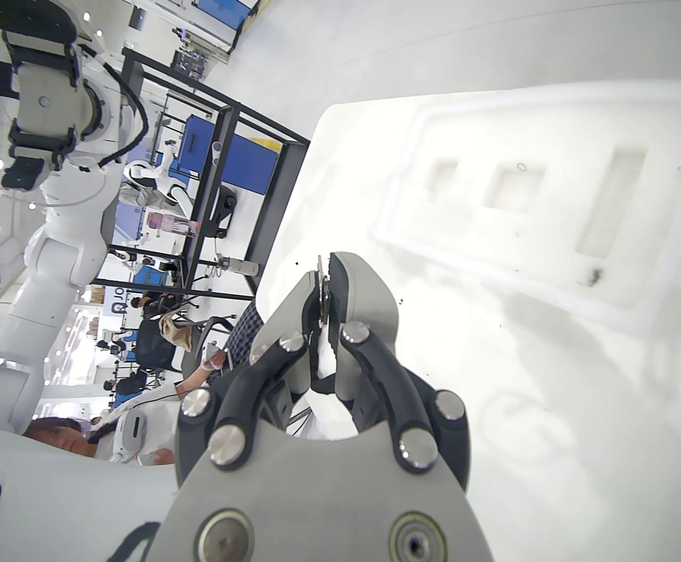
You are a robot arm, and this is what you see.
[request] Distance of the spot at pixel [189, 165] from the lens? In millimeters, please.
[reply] 1912 millimeters
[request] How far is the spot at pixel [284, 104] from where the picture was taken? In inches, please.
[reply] 98.4 inches
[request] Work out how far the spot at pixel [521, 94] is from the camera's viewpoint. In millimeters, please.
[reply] 254 millimeters
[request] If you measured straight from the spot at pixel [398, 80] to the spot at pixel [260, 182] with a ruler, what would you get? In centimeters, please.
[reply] 140.7 centimeters
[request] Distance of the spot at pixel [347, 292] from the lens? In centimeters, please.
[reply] 9.9 centimeters
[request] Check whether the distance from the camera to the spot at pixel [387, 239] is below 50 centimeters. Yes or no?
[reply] yes
